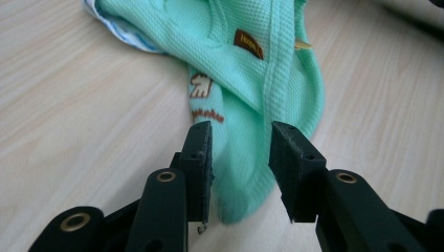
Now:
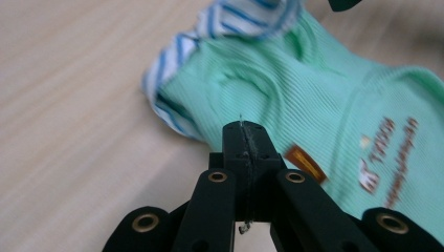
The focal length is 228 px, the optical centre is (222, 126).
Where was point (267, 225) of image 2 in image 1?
hidden
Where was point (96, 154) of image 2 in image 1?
[19, 92]
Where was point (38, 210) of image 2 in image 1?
out of view
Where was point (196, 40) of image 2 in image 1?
out of view
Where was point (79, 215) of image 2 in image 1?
out of view
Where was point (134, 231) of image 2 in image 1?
on the gripper
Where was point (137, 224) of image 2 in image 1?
on the gripper
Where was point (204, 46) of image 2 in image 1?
out of view
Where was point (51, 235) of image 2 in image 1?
out of view
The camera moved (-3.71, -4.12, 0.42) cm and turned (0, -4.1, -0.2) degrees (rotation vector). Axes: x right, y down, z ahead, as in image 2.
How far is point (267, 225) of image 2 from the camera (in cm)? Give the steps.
Same point in image 1: hidden, so can't triangulate
Depth by eye ≈ 14.0 cm
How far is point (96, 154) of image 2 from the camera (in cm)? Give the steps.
Same point in image 1: (19, 92)
Lens distortion: small
Corrected for the turn = (19, 92) rotated by (0, 4.1, 0.2) degrees = (47, 93)
Disparity in y = 93 − 154 = -61 px
Pixels from centre = 93 − 126 = -33 px
Depth = (focal length × move down − pixels from centre × move ahead) / disparity = (228 × (-4.12) − (-33) × 0.42) / (-61) = (-939.36 − (-13.86)) / (-61) = -925.5 / (-61) = 15.2 cm
